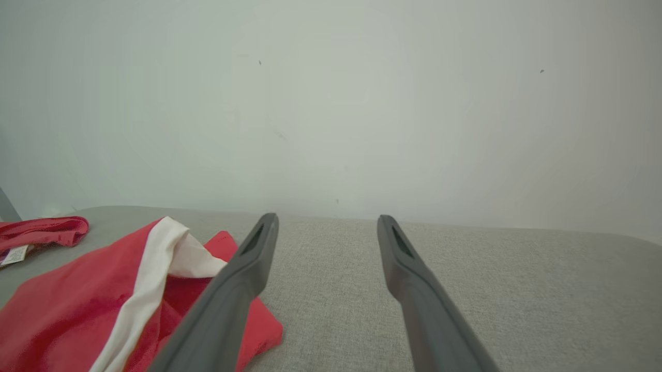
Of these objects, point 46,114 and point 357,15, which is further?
point 46,114

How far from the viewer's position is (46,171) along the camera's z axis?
861 mm

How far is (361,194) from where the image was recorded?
24.95 inches

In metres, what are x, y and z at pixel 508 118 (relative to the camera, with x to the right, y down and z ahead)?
(0.352, -0.172, 0.490)

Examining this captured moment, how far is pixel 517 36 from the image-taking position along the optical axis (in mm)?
430

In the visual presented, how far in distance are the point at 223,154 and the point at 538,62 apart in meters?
0.708

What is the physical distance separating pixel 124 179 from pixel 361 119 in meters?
0.769

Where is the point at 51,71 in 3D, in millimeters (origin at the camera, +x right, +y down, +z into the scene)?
(-791, -383, 670)

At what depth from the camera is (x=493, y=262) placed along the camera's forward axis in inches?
10.88

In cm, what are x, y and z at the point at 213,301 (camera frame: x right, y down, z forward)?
(-3.1, 2.6, 6.7)

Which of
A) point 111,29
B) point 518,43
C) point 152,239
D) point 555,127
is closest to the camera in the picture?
point 152,239

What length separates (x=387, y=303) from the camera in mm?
230

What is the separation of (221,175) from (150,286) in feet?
1.936

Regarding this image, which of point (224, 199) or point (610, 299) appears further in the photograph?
point (224, 199)

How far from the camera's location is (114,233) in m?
0.381

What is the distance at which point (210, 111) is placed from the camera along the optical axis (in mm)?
622

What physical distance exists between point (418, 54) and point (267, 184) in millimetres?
456

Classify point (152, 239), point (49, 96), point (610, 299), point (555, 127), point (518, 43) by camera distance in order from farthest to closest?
point (49, 96) → point (555, 127) → point (518, 43) → point (610, 299) → point (152, 239)

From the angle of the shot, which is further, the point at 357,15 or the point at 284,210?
the point at 284,210

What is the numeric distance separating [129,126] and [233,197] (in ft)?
1.143

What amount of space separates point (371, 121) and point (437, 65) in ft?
0.525

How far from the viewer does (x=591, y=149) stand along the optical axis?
0.478m

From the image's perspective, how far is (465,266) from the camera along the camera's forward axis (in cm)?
27.0
